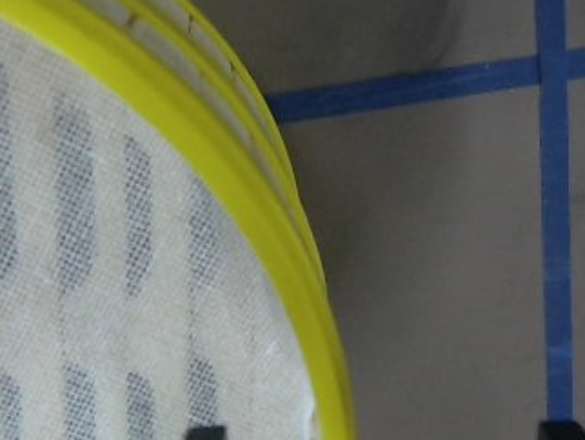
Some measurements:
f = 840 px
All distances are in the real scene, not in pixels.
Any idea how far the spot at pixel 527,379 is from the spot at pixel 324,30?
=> About 5.8 in.
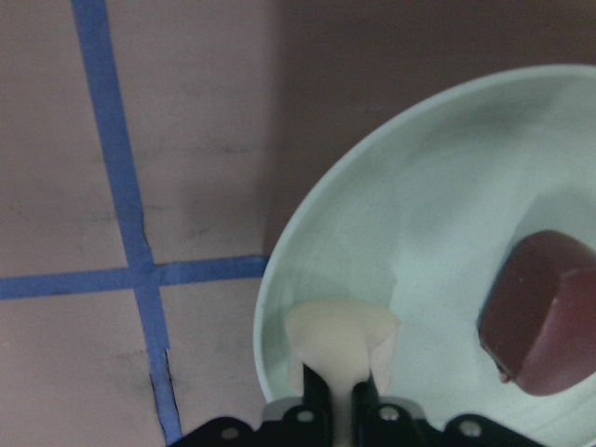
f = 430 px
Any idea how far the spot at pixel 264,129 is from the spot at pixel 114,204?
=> About 2.5 in.
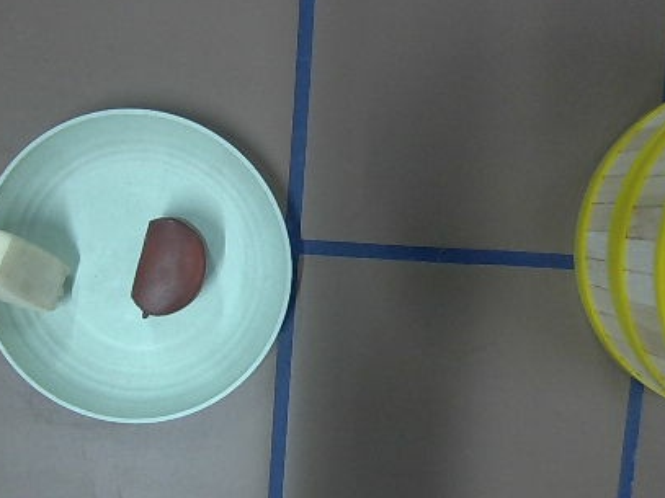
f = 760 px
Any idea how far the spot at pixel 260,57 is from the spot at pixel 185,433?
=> About 10.1 in.
